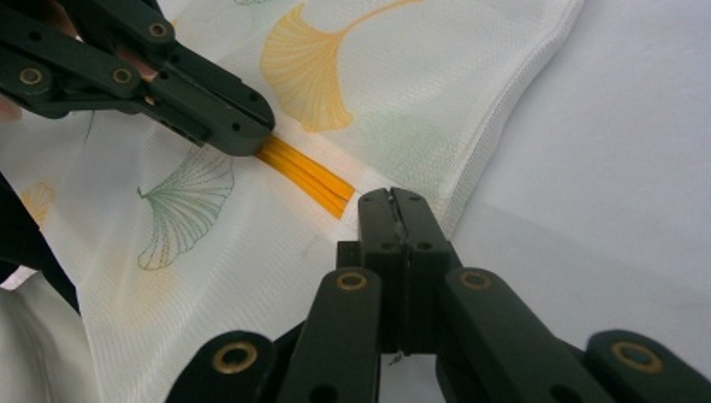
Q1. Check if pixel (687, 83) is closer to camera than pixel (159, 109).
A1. Yes

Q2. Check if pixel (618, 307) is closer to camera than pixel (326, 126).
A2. Yes

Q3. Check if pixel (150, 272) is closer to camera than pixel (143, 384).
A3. No

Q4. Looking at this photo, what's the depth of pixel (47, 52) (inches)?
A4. About 4.2 inches

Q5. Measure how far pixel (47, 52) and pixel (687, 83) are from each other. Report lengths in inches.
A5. About 6.9 inches

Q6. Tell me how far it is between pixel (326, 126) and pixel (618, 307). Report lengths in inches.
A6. About 4.0 inches

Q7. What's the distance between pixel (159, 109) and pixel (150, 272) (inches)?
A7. About 2.5 inches

